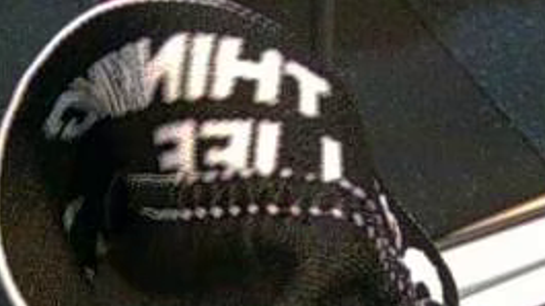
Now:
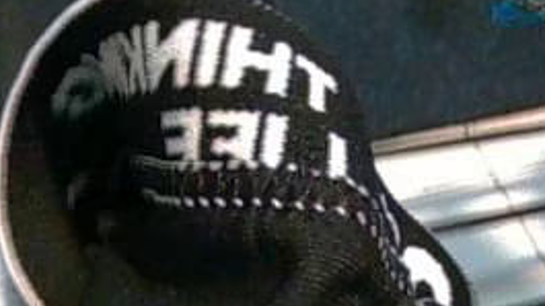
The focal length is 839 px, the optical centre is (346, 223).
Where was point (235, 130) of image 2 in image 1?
moved
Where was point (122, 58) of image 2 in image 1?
moved
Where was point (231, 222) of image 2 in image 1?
moved
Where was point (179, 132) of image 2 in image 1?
moved
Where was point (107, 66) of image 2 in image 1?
moved
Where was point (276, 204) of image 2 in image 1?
moved
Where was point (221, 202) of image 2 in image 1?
moved
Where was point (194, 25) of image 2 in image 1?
moved
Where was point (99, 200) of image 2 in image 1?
on the gripper
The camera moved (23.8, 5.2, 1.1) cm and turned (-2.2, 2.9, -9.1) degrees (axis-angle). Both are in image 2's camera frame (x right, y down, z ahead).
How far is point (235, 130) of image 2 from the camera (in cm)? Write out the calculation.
Same point in image 1: it moved, so can't triangulate
Depth by eye ~ 9.2 cm
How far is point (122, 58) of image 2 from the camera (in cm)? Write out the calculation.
Same point in image 1: it moved, so can't triangulate
Depth by eye ~ 9.6 cm
